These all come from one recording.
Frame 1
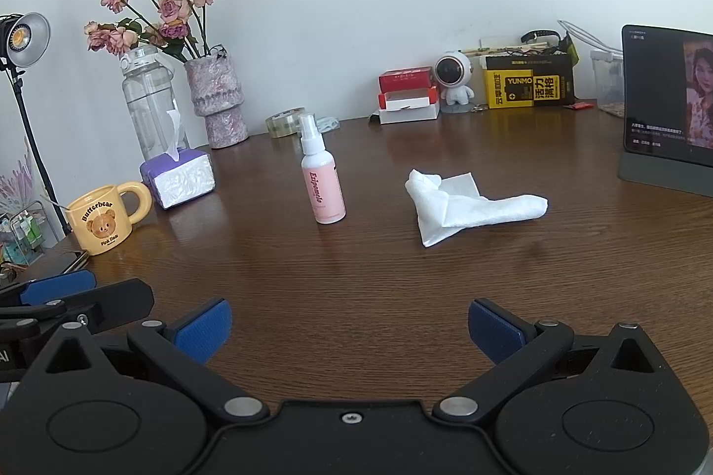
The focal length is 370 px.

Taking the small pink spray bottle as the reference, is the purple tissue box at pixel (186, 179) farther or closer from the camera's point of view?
farther
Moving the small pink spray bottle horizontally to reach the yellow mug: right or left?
left
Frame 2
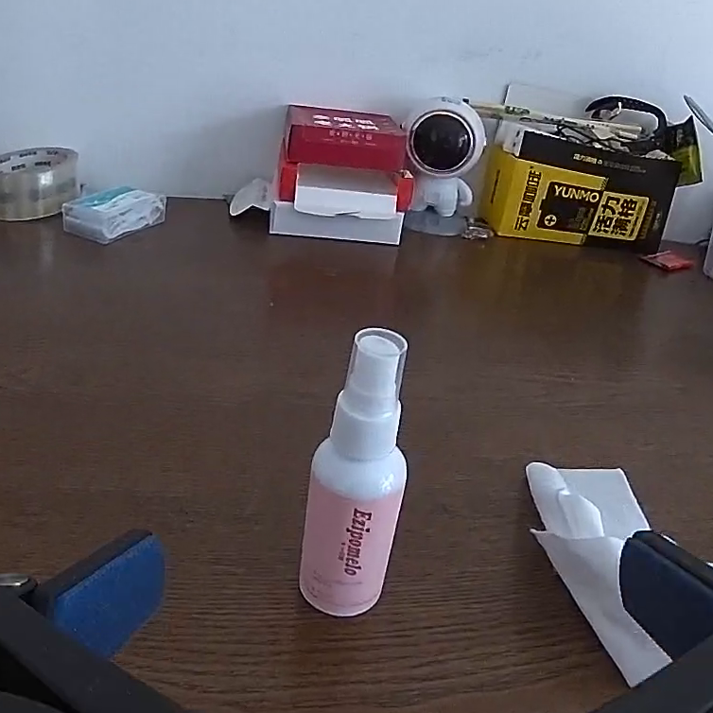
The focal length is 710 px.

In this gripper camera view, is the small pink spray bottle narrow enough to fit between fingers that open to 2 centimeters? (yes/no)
no
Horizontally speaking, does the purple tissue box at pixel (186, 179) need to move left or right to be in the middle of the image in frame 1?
right
